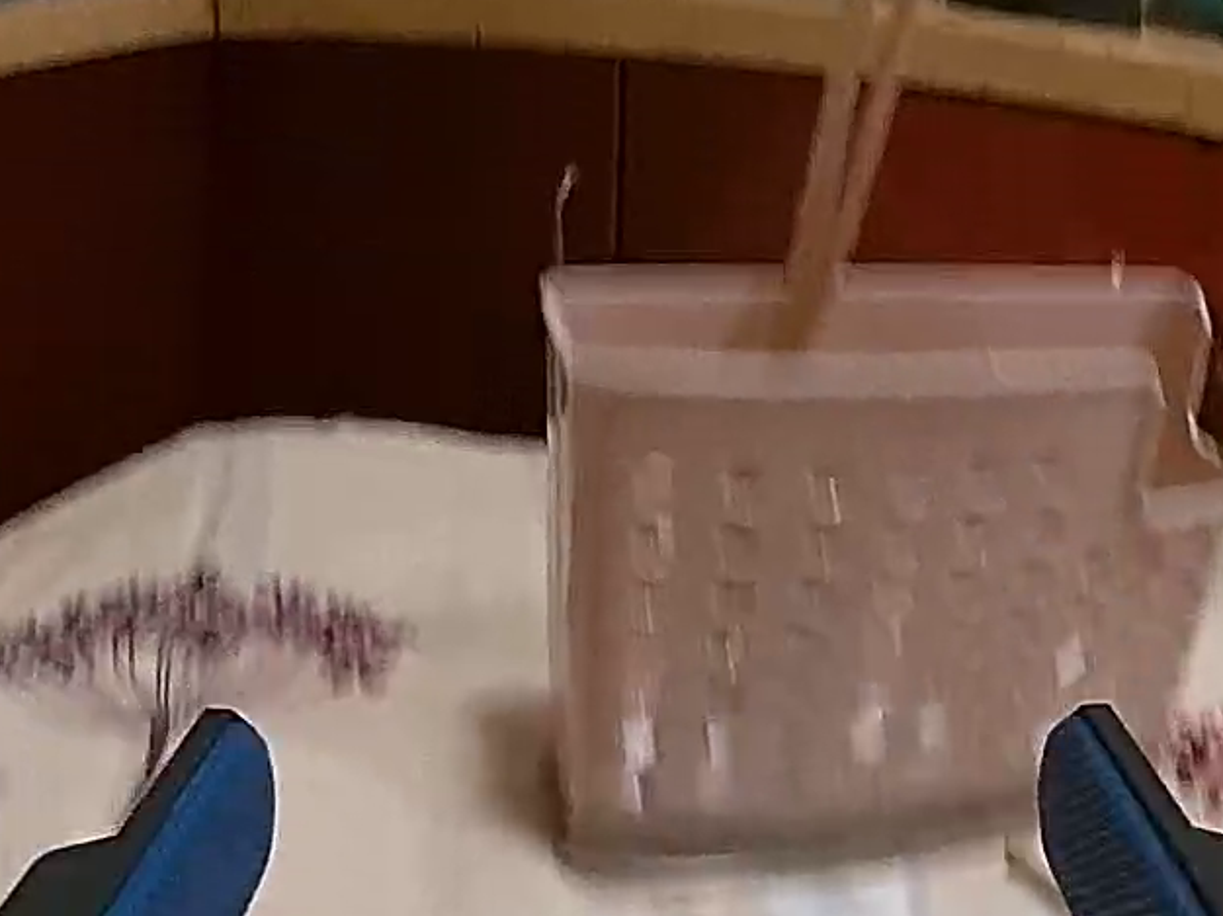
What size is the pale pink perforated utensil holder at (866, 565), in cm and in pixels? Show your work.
Real span ≈ 15.8 cm
Edges: (890, 266), (897, 854)
Span in the image = √((897 - 890)² + (854 - 266)²) = 588 px
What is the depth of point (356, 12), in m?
0.812
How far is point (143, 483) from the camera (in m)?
0.535
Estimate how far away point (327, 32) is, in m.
0.825
